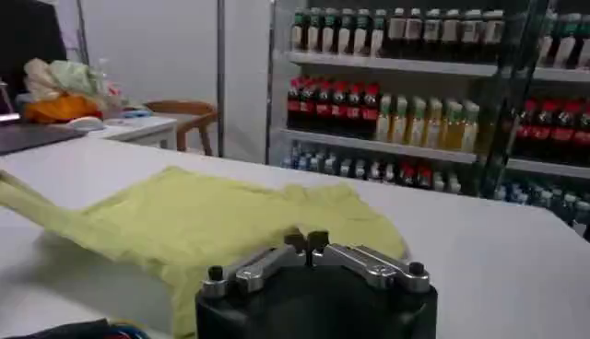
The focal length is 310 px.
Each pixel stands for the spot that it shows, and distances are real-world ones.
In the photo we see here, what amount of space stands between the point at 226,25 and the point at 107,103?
121.2 cm

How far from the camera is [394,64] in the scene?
127.3 centimetres

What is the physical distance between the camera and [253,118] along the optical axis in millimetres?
2165

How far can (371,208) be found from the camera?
0.587 metres

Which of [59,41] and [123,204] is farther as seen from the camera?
[59,41]

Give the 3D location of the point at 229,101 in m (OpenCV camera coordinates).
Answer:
(-0.498, -0.527, 2.184)

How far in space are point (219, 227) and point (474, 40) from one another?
1254mm

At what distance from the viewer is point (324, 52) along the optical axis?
4.509 ft

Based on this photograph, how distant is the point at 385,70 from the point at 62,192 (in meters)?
1.507

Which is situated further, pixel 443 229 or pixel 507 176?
pixel 507 176

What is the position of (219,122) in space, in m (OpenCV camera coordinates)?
(-0.576, -0.390, 2.231)

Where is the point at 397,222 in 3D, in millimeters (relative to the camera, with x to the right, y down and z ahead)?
(177, 84, 543)

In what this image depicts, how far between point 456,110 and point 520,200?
48.1 cm

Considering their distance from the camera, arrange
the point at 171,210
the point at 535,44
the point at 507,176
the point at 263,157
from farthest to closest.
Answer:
the point at 263,157 > the point at 507,176 > the point at 535,44 > the point at 171,210

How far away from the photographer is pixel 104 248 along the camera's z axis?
0.322m

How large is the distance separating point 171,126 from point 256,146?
3.338 ft

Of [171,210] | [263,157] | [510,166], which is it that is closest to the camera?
[171,210]

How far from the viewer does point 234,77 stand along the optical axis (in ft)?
6.939

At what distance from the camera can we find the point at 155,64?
2.283m

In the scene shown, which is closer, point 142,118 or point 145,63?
point 142,118

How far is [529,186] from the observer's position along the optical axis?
53.38 inches

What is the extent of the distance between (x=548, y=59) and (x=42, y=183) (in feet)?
5.393

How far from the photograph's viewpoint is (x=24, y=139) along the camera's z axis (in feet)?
2.724
